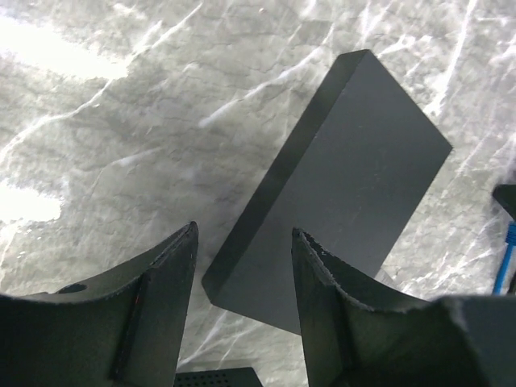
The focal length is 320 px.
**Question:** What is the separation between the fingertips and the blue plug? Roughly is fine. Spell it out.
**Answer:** Thirty centimetres.

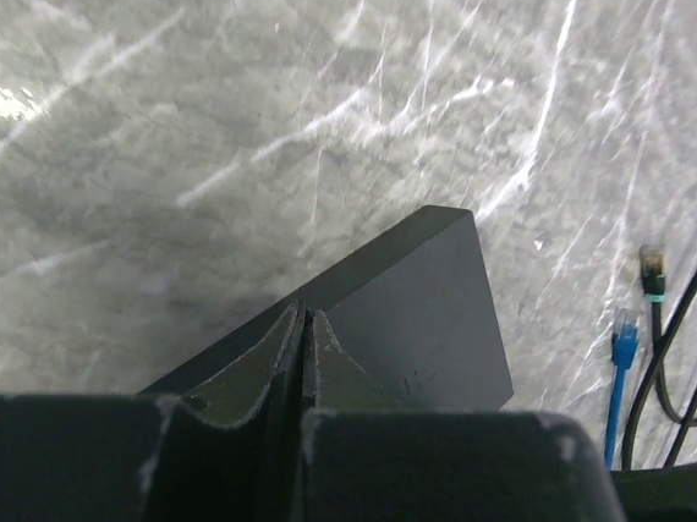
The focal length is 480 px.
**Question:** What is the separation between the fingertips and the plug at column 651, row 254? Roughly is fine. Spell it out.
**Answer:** Twenty-nine centimetres.

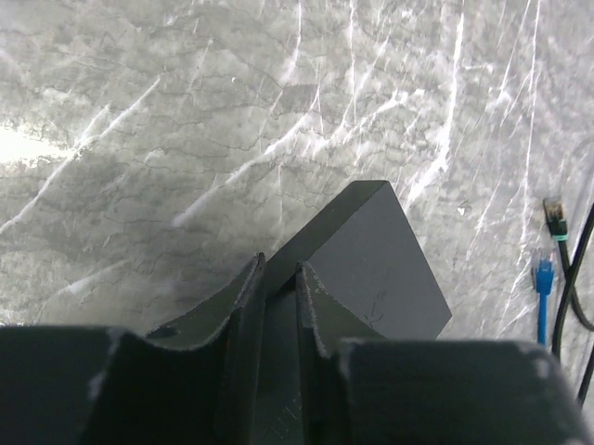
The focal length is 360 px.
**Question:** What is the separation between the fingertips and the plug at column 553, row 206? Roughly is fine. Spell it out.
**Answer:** Twenty-nine centimetres.

